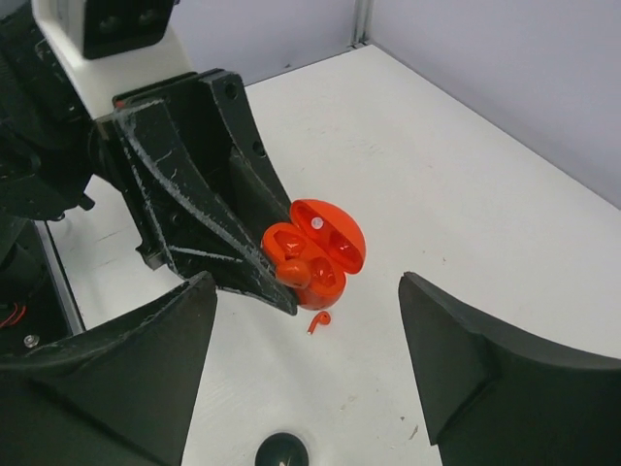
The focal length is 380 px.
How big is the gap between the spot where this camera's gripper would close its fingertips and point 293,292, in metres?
0.037

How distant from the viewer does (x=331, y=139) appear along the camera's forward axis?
2.061 feet

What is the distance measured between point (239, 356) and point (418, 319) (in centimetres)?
32.4

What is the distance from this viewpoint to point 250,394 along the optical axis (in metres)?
0.387

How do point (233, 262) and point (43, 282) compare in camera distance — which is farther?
point (43, 282)

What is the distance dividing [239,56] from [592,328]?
740mm

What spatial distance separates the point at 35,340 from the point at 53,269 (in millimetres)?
95

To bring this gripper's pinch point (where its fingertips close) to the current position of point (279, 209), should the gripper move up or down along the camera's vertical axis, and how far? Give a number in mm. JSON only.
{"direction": "up", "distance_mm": 32}

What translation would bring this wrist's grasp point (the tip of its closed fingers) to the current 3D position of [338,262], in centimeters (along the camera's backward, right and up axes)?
(-3.0, 1.4, 0.5)

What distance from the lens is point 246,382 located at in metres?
0.393

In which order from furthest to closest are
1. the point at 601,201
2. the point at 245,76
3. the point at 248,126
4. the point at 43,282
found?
the point at 245,76, the point at 601,201, the point at 43,282, the point at 248,126

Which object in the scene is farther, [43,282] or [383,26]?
[383,26]

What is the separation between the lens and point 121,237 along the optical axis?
0.496m

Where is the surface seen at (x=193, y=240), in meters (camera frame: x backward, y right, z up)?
(-0.206, -0.065, -0.003)

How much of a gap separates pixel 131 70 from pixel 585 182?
26.35 inches

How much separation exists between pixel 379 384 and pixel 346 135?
0.405 meters

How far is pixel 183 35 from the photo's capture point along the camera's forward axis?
66.5 cm

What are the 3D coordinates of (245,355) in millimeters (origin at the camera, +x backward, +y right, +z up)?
(-410, -72, -131)

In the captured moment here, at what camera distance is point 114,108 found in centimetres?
18.0

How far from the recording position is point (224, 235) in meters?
0.183

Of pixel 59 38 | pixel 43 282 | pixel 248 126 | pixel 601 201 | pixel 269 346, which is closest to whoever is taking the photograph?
pixel 59 38

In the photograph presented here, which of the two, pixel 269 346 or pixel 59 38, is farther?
pixel 269 346

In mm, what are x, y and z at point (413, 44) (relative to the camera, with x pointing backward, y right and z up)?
(-758, 206, 387)

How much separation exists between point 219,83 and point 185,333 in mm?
132

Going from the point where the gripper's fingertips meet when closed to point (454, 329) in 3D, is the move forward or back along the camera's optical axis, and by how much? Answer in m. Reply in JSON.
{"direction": "back", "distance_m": 0.056}

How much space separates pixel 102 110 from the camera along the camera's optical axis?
0.177 metres

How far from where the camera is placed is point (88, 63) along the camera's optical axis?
6.64 inches
